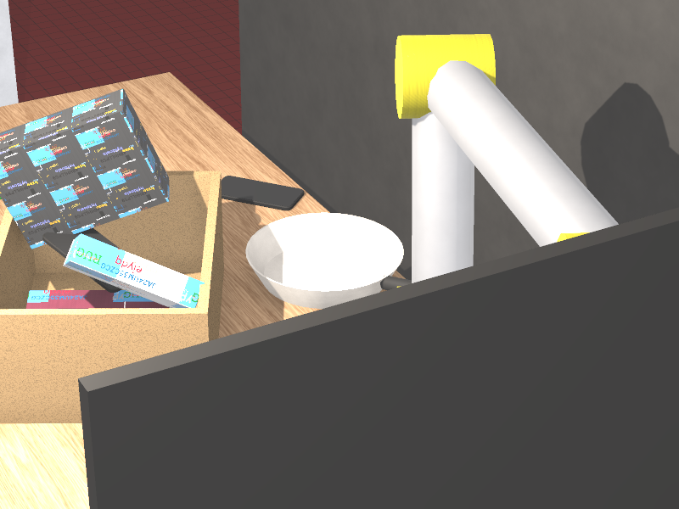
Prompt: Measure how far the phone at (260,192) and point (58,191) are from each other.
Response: Best guess: 0.50 m.

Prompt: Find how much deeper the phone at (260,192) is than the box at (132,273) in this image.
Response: Estimated 0.59 m.

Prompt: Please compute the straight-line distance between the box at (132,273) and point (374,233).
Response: They're about 0.54 m apart.

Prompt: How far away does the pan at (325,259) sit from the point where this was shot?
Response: Looks like 2.50 m.

